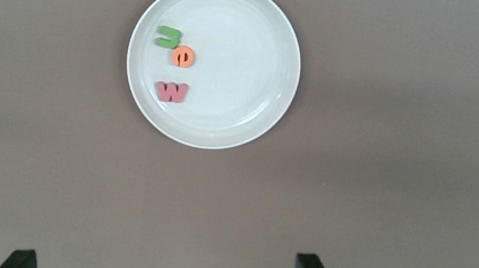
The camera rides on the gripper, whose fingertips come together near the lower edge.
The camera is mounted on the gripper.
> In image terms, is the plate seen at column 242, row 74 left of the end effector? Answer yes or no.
no
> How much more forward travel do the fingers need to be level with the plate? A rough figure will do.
37 cm
